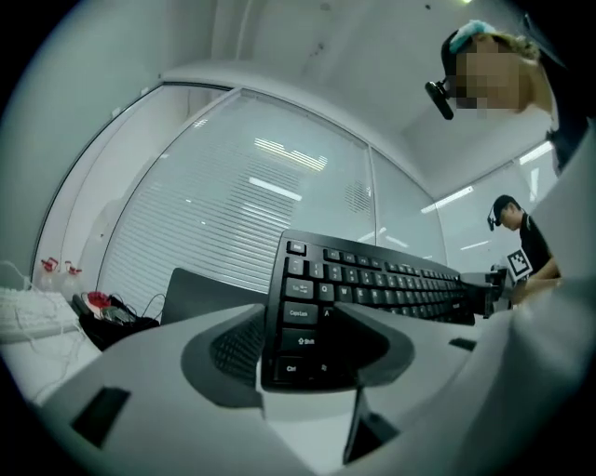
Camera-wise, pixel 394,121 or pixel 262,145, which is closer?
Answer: Pixel 262,145.
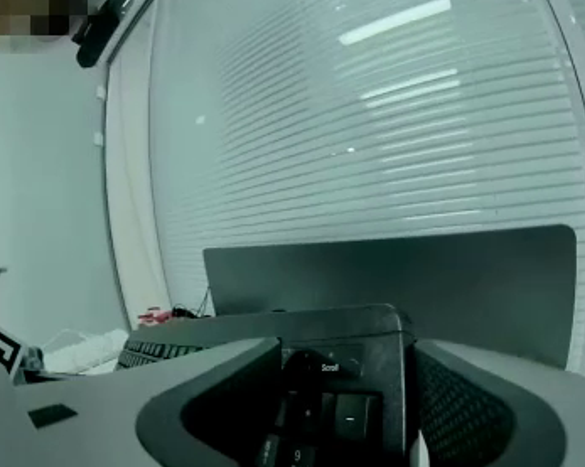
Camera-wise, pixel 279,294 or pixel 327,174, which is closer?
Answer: Pixel 327,174.
